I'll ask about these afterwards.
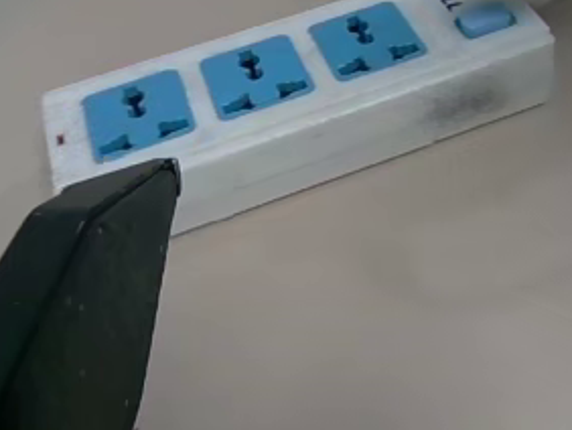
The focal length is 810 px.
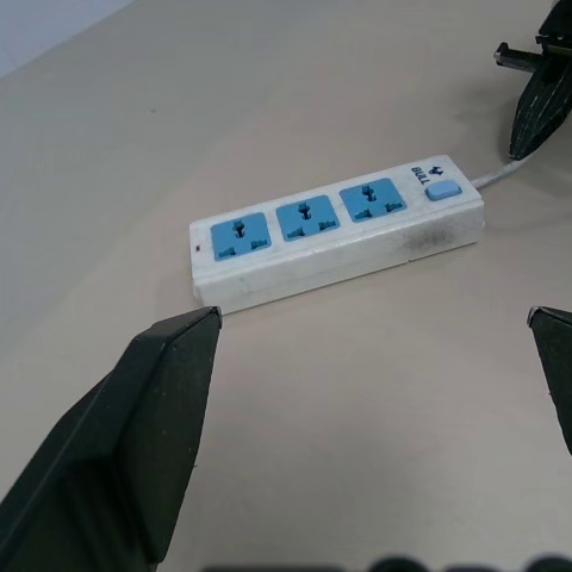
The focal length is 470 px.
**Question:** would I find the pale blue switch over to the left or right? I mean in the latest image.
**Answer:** right

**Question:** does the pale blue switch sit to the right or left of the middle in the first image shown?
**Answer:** right

